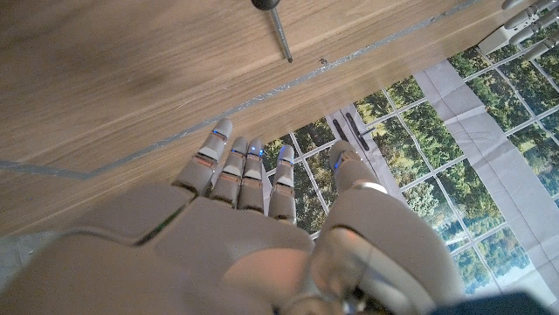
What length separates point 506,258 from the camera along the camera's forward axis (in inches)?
20.70

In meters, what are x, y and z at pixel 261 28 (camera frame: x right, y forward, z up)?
(-0.023, 0.207, 0.133)

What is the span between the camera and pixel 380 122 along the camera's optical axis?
0.601 m

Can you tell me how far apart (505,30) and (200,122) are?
92.2 centimetres

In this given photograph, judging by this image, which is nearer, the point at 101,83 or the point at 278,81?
the point at 101,83

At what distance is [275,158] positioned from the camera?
1.894 feet

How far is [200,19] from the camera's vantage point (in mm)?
169

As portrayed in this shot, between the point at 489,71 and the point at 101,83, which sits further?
the point at 489,71

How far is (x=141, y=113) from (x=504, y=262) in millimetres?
875

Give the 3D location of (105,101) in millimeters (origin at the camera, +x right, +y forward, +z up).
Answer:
(-182, 198, 60)

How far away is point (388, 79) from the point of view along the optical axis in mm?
558

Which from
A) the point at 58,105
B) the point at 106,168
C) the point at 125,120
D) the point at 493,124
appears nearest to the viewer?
the point at 58,105

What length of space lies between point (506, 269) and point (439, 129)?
385mm

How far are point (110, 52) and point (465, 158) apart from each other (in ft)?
2.655

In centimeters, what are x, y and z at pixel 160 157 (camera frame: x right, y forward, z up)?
(-22.6, 35.7, 1.1)

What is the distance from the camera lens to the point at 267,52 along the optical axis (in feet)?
0.799

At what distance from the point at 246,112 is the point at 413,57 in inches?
17.84

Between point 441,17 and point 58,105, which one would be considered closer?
point 58,105

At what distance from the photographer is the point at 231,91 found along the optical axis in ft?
0.917

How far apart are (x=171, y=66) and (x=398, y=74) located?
0.607m

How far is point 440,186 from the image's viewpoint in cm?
56.1

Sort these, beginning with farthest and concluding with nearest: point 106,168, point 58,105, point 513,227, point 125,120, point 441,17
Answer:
1. point 513,227
2. point 441,17
3. point 106,168
4. point 125,120
5. point 58,105

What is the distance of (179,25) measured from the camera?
0.544ft
